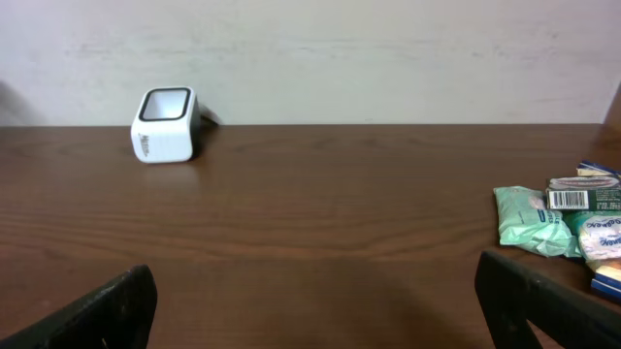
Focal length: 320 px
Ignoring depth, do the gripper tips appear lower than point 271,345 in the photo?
No.

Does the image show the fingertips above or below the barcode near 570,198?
In the image, the fingertips are below the barcode near 570,198.

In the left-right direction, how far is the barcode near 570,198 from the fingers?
Roughly 27.3 centimeters right for the barcode near 570,198.

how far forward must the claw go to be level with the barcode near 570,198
21.5 centimeters from the fingertips.

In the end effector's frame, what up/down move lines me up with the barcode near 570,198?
The gripper should go 8.8 centimeters down.

